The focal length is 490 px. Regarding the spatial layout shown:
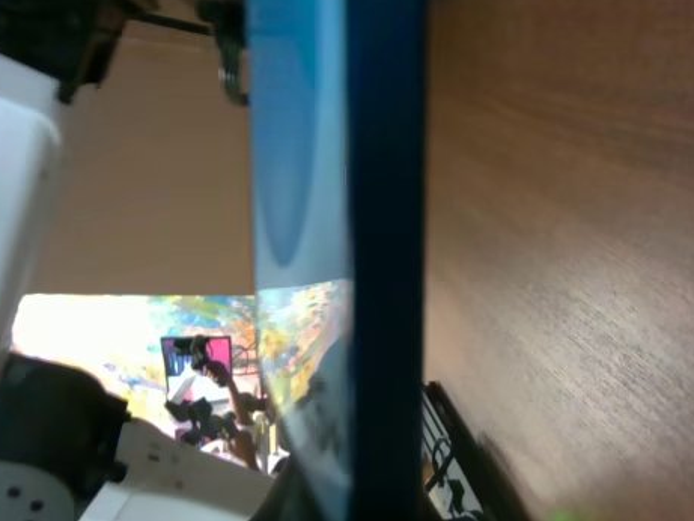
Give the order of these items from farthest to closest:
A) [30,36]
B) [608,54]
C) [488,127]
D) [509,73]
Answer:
[488,127]
[509,73]
[608,54]
[30,36]

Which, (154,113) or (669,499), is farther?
(154,113)

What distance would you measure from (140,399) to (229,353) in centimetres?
58.4

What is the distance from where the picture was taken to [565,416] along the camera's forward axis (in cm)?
36.5

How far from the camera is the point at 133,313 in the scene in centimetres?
272.5

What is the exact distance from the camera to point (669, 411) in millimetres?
277

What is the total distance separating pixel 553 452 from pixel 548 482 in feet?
0.088

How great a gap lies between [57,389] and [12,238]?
0.117 meters

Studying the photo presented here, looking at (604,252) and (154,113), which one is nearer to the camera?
(604,252)

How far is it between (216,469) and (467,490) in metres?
0.297

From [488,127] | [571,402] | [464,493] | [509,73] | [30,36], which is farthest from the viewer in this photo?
[488,127]

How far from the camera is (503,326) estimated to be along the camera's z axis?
44.7cm

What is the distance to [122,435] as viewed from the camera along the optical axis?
30.7cm

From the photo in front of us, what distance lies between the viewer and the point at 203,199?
2.577 ft

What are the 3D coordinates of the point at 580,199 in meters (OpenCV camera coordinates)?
(0.168, -0.044, 0.346)

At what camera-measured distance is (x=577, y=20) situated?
1.134 feet

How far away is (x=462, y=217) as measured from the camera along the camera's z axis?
0.519 m

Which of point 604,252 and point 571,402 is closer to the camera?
point 604,252

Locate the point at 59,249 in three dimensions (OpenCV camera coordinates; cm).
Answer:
(-44.0, -1.7, 75.6)

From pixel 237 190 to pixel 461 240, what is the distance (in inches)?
16.24

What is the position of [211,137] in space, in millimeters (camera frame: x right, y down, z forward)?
(-208, -189, 760)

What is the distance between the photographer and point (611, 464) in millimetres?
321

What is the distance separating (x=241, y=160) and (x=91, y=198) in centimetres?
23.1
